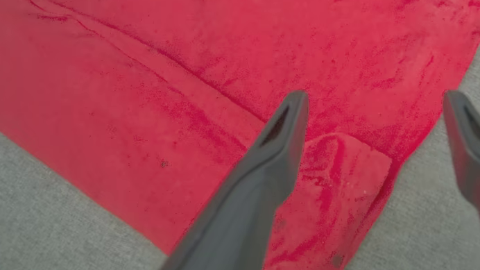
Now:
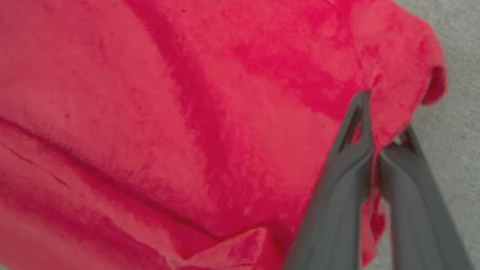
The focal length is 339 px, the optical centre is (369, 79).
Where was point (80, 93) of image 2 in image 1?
[129, 128]
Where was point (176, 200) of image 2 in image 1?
hidden
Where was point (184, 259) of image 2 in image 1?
out of view
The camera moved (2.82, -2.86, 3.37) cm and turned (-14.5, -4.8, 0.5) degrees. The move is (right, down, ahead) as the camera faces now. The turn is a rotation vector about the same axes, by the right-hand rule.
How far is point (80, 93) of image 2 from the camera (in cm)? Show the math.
In image 1: (129, 128)
Lens distortion: too large to triangulate
Depth by eye ~ 17.3 cm
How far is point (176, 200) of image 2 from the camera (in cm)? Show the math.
In image 1: hidden, so can't triangulate
Depth by eye ~ 16.7 cm
